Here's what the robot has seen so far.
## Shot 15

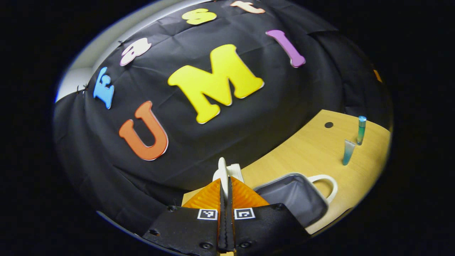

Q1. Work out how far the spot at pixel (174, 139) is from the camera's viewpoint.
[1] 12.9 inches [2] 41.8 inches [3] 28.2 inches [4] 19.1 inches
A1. 4

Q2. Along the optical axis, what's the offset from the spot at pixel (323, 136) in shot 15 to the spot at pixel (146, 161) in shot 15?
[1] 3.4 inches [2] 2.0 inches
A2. 1

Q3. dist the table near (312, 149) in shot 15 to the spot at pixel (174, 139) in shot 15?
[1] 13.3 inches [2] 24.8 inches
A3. 2

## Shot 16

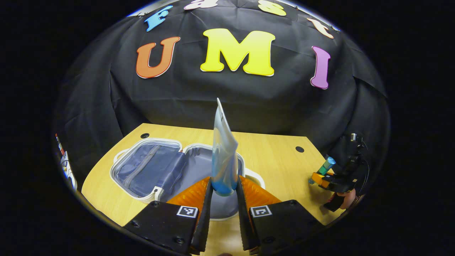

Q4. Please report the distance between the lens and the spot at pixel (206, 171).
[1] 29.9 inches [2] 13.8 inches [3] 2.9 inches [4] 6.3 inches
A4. 2

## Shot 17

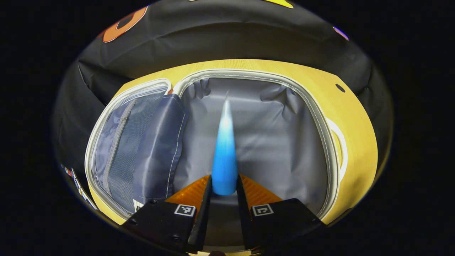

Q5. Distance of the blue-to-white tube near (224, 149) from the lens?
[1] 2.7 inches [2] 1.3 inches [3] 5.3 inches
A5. 3

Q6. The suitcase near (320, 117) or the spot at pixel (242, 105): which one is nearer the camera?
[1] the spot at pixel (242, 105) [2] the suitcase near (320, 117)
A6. 2

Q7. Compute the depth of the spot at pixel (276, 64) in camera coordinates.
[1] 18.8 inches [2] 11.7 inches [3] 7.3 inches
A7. 2

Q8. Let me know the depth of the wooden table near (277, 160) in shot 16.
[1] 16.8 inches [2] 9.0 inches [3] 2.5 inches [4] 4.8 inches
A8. 1

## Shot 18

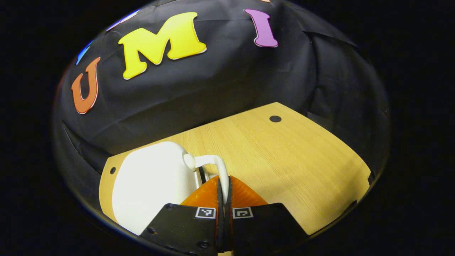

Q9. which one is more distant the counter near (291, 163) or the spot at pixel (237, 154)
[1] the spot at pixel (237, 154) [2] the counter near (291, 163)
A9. 1

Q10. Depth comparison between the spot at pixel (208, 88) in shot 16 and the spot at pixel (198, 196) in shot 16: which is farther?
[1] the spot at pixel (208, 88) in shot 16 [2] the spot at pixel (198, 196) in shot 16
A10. 1

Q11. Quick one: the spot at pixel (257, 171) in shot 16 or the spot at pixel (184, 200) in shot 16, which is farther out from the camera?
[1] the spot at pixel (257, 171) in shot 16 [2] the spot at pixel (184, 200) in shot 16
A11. 1

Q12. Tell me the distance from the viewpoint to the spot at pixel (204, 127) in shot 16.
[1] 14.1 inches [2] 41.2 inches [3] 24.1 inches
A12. 3

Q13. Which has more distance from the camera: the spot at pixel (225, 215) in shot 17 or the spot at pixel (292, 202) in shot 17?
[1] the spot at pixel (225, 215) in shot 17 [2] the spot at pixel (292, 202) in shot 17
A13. 1

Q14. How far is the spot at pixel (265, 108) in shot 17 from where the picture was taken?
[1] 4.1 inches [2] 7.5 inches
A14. 2

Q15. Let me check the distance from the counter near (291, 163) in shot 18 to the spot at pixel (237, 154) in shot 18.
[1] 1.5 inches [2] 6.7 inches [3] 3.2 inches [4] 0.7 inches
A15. 2

